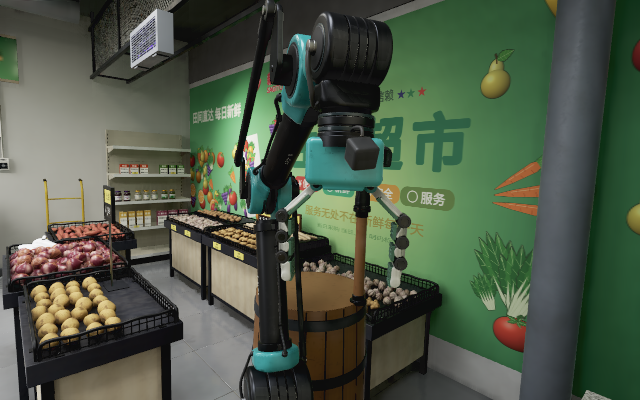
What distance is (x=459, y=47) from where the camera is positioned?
2194 mm

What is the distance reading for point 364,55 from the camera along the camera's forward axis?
0.35 meters

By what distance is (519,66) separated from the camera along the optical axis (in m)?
1.95

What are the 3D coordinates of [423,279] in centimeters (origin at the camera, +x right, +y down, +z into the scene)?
(72.3, 55.5, 241.2)

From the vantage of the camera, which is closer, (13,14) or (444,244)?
(444,244)

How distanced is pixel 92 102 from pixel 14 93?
764 mm

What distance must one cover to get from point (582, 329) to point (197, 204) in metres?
4.82

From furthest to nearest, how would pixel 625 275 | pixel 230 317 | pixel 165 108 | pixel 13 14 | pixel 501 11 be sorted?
pixel 165 108 > pixel 13 14 > pixel 230 317 > pixel 501 11 > pixel 625 275

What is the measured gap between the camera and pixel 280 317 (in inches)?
28.89

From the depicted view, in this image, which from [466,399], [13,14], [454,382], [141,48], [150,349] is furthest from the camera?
[13,14]

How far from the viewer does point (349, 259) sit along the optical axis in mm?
2994

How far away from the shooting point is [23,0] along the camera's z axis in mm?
3380

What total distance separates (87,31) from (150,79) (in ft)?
2.87

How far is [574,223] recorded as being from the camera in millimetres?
1564

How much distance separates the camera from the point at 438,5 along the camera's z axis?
2.28 meters

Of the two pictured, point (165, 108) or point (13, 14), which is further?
point (165, 108)

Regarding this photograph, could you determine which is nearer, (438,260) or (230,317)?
(438,260)

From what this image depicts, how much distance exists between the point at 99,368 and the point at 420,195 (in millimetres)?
2059

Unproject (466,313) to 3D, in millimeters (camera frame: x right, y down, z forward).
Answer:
(953, 738, 2246)

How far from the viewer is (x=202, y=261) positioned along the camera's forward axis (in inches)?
137.85

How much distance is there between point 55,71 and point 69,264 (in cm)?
342.4

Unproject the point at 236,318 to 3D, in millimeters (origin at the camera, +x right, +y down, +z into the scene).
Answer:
(-765, 1085, 3162)

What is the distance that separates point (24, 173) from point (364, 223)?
482.2 centimetres
